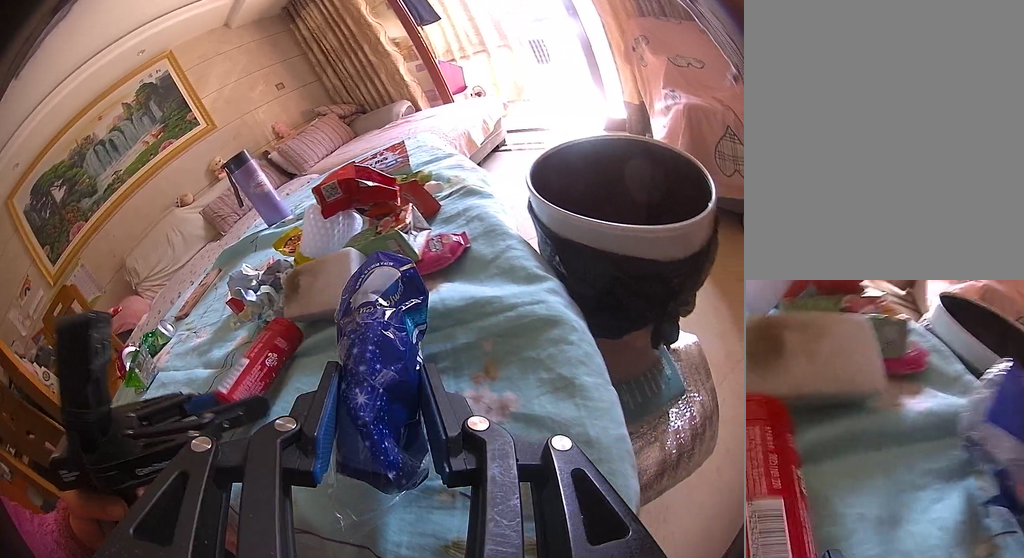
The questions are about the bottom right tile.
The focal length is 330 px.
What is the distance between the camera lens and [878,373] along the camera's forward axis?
0.614ft

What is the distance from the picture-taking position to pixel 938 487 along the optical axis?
0.182m

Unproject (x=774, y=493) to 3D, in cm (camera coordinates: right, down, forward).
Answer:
(-3.7, 2.5, 10.4)

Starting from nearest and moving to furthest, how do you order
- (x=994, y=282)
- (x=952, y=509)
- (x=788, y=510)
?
(x=788, y=510)
(x=952, y=509)
(x=994, y=282)

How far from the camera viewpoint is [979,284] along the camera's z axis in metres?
1.182

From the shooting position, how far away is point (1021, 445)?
151 millimetres

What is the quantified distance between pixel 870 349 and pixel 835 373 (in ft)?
0.100

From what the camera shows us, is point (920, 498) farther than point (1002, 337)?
No

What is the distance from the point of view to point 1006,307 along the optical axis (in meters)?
1.211

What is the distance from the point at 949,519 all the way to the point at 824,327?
121 mm

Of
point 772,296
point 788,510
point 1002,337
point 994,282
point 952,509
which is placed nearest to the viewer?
point 788,510

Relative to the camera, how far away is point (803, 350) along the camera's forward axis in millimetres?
160

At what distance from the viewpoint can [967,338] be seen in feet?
1.052

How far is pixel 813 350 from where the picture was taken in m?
0.164

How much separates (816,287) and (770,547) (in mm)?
197

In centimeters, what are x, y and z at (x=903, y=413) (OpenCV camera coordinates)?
(1.2, -0.4, 20.5)

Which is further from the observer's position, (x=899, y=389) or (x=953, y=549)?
(x=899, y=389)

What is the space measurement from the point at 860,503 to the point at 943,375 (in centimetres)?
15.7

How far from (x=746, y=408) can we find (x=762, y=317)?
0.055 m

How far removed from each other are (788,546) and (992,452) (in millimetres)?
109

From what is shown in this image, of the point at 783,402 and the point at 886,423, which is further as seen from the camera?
the point at 886,423

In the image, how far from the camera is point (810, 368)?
0.527 ft

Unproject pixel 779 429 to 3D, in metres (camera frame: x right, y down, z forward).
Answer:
(-0.042, 0.004, 0.126)
